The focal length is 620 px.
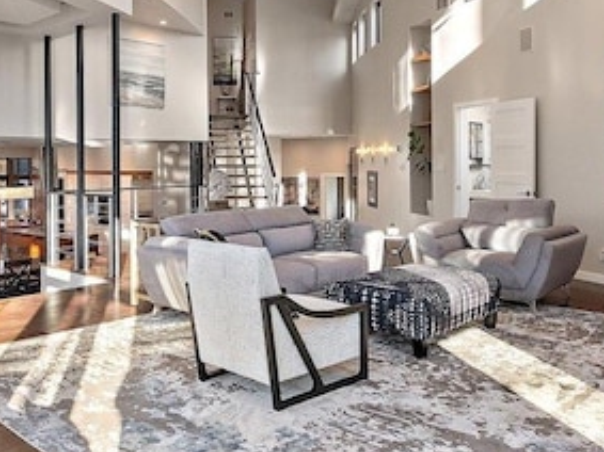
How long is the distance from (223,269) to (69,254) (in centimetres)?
586

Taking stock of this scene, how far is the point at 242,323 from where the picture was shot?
3.68m

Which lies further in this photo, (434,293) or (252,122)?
(252,122)

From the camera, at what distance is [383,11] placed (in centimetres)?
1160

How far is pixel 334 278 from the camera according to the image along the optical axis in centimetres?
590

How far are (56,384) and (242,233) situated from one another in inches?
104

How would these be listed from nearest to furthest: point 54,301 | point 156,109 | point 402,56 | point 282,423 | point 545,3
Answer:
point 282,423, point 54,301, point 545,3, point 156,109, point 402,56

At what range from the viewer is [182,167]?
1200 centimetres

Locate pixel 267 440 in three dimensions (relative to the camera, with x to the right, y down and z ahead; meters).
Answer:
(-0.18, 1.03, 3.19)

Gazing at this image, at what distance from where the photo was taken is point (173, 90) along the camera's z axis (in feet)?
31.4

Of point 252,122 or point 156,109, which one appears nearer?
point 156,109

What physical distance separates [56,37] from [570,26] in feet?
22.5

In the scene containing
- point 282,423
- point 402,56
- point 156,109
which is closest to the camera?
point 282,423

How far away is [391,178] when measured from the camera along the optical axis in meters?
11.8

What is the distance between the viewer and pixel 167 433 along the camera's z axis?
10.6 ft

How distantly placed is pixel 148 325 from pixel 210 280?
1.86m

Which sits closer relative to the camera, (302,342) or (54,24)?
(302,342)

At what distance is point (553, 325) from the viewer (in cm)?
552

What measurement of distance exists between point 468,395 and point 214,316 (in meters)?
1.54

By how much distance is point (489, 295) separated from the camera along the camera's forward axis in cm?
513

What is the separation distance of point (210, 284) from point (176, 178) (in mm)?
8555

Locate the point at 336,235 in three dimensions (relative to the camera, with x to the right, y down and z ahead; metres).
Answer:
(0.33, 0.08, 6.72)

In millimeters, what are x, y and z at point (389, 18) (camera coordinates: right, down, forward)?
(1584, -3856, 11310)
